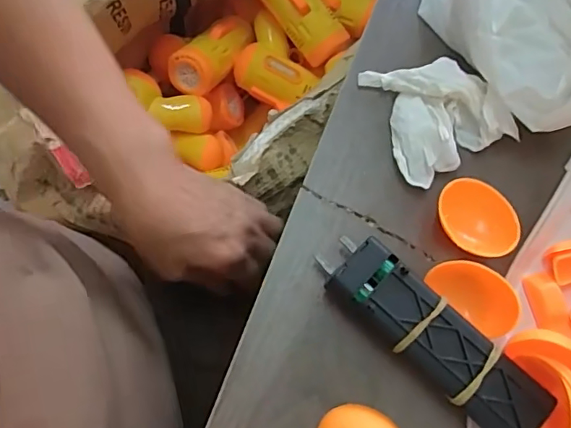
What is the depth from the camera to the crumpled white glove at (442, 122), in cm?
28.4
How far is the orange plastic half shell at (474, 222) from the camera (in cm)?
26.7
